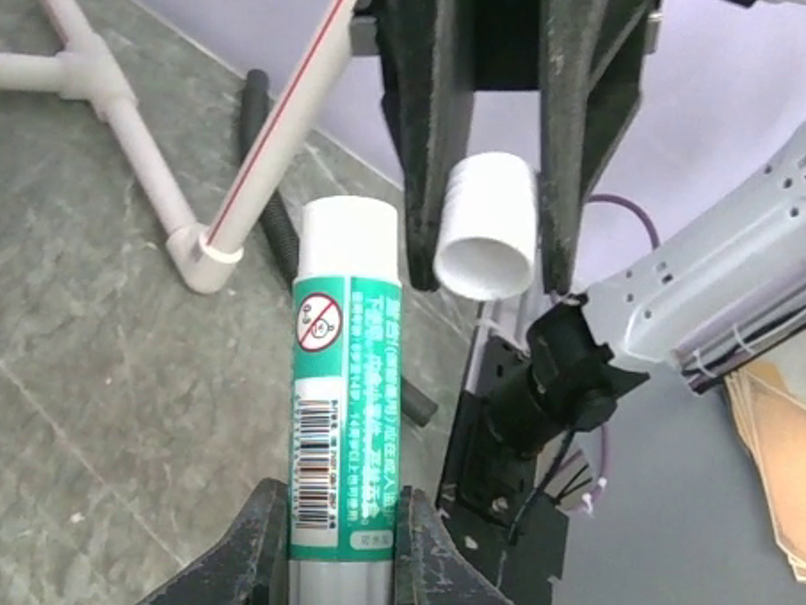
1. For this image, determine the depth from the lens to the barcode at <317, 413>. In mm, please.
approximately 127 mm
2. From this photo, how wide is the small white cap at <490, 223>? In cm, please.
approximately 1.7 cm
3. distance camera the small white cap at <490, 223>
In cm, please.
approximately 13.9 cm
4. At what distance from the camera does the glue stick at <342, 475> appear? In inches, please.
approximately 4.9 in
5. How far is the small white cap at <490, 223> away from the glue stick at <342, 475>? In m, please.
approximately 0.053 m
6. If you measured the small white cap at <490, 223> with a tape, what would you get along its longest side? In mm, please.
approximately 28 mm
